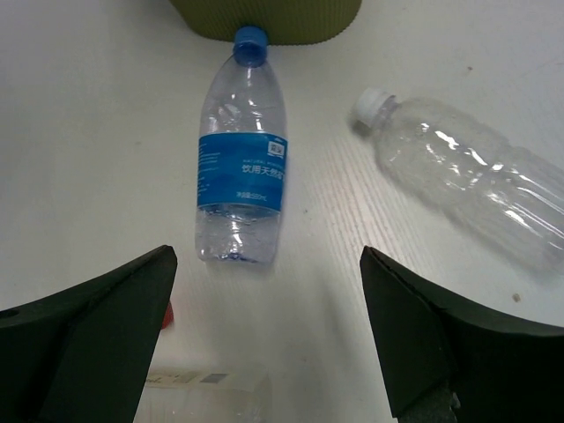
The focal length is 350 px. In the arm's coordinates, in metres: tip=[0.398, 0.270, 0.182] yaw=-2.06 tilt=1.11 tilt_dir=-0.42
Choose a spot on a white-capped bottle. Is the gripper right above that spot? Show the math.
White-capped bottle: at (496, 189)
Where the gripper would land: (300, 274)
Error right in the image ≈ 0.154 m
Error up in the image ≈ 0.062 m
Image right, in the arm's axes = (cos(yaw), sin(yaw)) = (cos(-2.06), sin(-2.06)) = (-0.470, -0.883)
Image up, in the arm's axes = (-sin(yaw), cos(yaw)) = (0.883, -0.470)
Move = error right × image right + error up × image up = 0.154 × (-0.470, -0.883) + 0.062 × (0.883, -0.470) = (-0.018, -0.165) m
Goal = tip + move = (0.398, 0.270) + (-0.018, -0.165) = (0.380, 0.105) m
Distance to move = √((-0.018)² + (-0.165)²) = 0.166 m
Lined up (within 0.02 m)? 0.166 ≥ 0.02, so no
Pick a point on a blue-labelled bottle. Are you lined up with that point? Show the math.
Blue-labelled bottle: at (243, 144)
Where the gripper would land: (300, 274)
Error right in the image ≈ -0.042 m
Error up in the image ≈ 0.101 m
Image right, in the arm's axes = (cos(yaw), sin(yaw)) = (cos(-2.06), sin(-2.06)) = (-0.470, -0.883)
Image up, in the arm's axes = (-sin(yaw), cos(yaw)) = (0.883, -0.470)
Move = error right × image right + error up × image up = -0.042 × (-0.470, -0.883) + 0.101 × (0.883, -0.470) = (0.109, -0.010) m
Goal = tip + move = (0.398, 0.270) + (0.109, -0.010) = (0.507, 0.260) m
Distance to move = √(0.109² + (-0.010)²) = 0.109 m
Lined up (within 0.02 m)? 0.109 ≥ 0.02, so no
